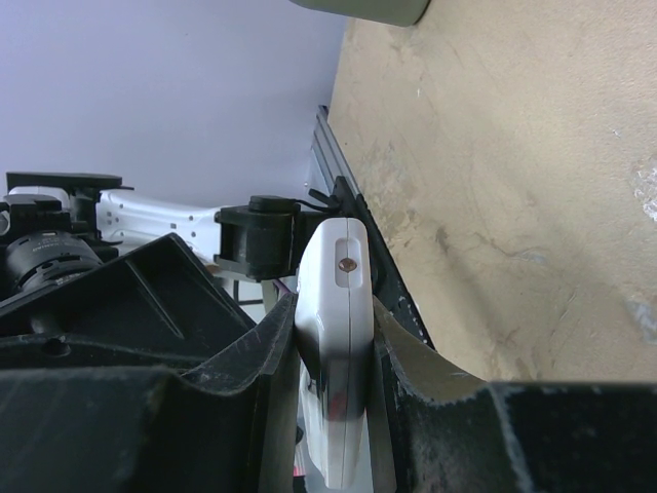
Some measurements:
**Determine whether the surface at [284, 109] is positioned farther from the camera than the surface at [623, 97].**
yes

**How far away from the viewer does the surface at [556, 98] sit? Give it in centimeters. A rough figure will do.**
I'd say 20 cm.

**Where along the depth axis is the surface at [187, 50], counting from the camera? Give it in centimeters. A rough figure will do.**
That's 57 cm.

**What distance separates the surface at [343, 273] from the camera? Give it in centimeters. A rough figure will do.**
Approximately 11 cm.

**Which object has the greater depth, the surface at [396, 305] or the surface at [488, 123]?**
The surface at [396, 305] is the more distant one.

**If you stretched a string from the surface at [343, 273] straight to the surface at [488, 123], how long would it be? Give it in centimeters. A rough figure will do.**
It comes to 19 cm.

